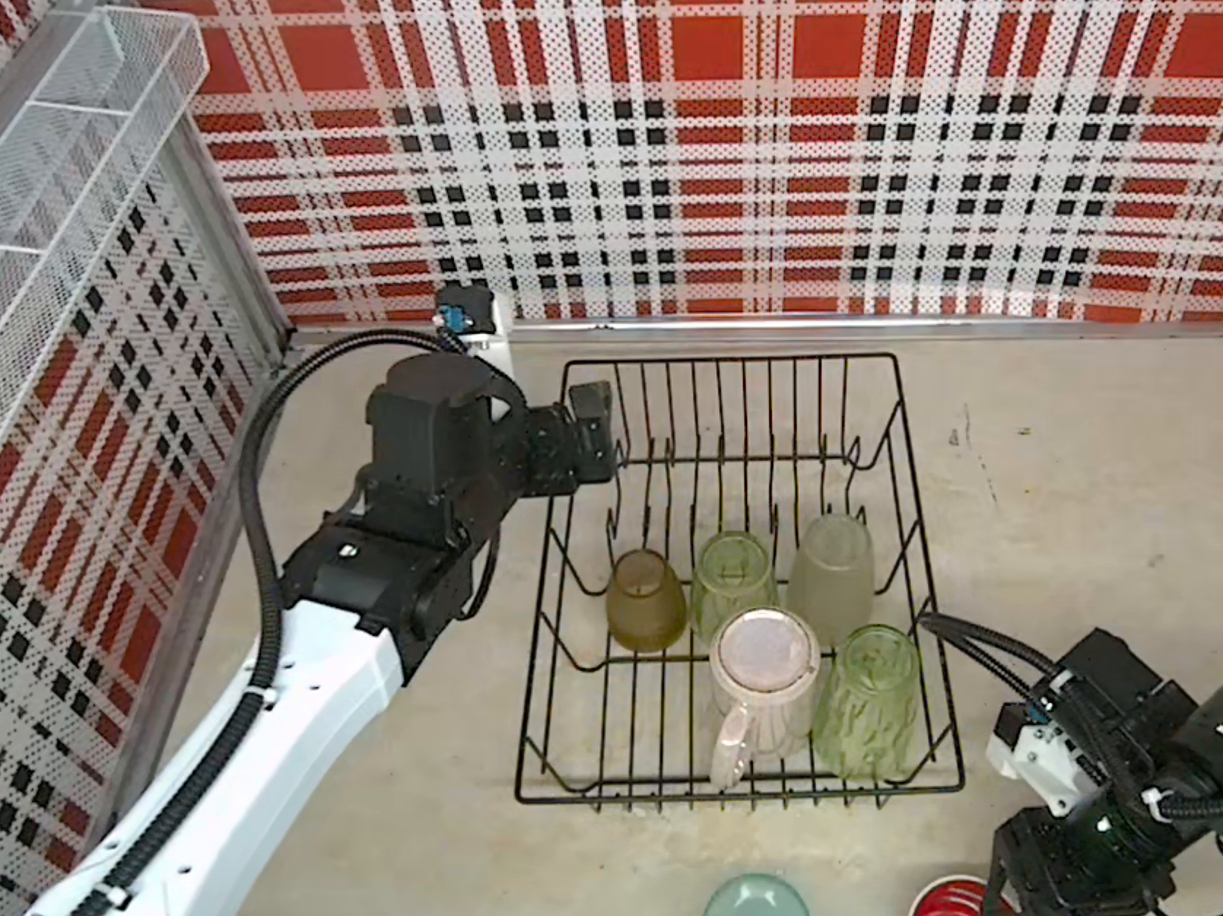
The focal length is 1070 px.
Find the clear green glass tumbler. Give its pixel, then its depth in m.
(870, 695), 0.786 m
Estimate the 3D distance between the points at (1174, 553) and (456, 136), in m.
0.827
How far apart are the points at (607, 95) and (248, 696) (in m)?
0.730
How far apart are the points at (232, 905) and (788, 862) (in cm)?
50.0
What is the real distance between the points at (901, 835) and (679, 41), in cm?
73.5
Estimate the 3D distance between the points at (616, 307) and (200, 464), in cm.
48.7
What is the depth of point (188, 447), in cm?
111.0
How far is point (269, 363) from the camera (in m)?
1.259
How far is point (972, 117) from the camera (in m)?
1.081
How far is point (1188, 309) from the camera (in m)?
1.259
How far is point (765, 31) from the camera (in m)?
0.998
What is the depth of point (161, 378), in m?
1.054
